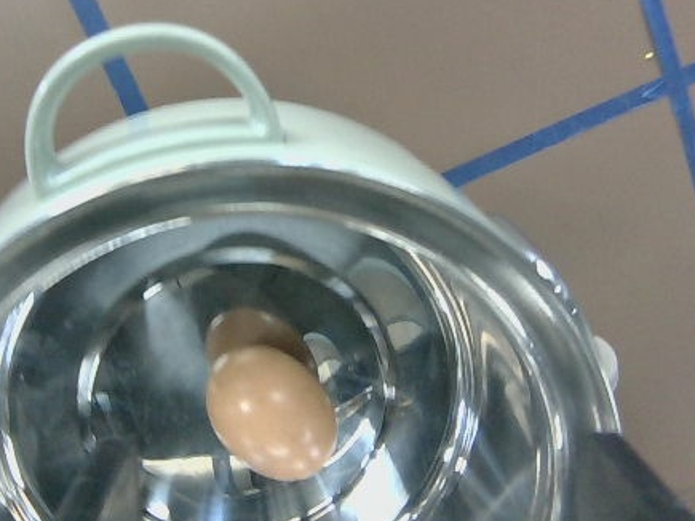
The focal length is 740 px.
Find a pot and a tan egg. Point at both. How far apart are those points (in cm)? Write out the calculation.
Pot: at (56, 338), depth ≈ 29.0 cm
Tan egg: at (269, 408), depth ≈ 26.4 cm
Difference across the image ≈ 8.7 cm
Depth difference = 29.0 − 26.4 = 2.6 cm
Distance = √(difference across the image² + depth difference²) = √(8.7² + 2.6²) = 9.1 cm
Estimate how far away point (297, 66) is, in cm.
32.3
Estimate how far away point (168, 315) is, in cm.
29.8
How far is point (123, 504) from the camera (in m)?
0.134
